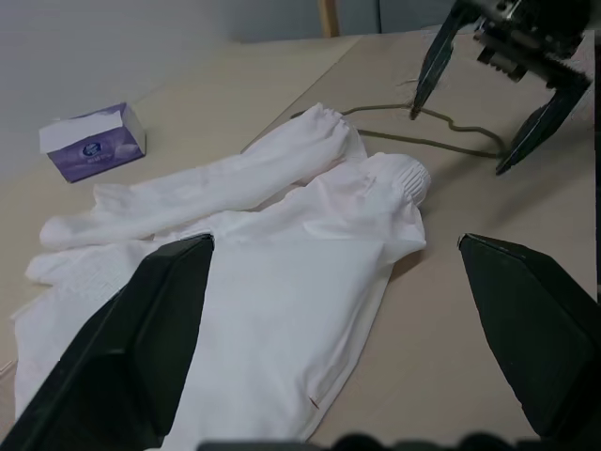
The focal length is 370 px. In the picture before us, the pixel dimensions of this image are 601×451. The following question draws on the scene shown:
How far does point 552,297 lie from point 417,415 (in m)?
0.166

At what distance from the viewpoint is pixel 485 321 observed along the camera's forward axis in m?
0.092

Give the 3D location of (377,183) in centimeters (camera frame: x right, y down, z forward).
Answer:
(7.0, -3.9, 33.4)

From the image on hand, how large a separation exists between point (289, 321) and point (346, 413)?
68mm

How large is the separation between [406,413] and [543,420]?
0.498 feet

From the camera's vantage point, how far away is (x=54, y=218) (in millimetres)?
417

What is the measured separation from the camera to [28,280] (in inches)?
15.32

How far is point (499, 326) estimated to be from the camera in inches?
3.37

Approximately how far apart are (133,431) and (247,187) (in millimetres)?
335

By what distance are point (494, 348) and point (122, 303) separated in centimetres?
8.3

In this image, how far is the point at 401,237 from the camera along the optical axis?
0.288 metres

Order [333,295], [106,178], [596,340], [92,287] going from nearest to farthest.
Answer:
[596,340] → [333,295] → [92,287] → [106,178]

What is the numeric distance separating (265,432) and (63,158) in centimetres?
49.8

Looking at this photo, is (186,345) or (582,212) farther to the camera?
(582,212)

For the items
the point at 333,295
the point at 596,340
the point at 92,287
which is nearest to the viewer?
the point at 596,340

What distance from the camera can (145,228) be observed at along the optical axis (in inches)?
14.95

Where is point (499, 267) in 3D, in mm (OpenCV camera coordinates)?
(46, 9, 85)

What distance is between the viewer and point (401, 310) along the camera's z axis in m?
0.253

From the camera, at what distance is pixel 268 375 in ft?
0.746

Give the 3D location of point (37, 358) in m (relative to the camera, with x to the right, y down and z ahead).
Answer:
(-0.215, 0.108, 0.297)

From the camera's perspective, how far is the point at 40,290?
372 mm

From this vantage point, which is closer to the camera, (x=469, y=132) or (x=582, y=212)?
(x=582, y=212)
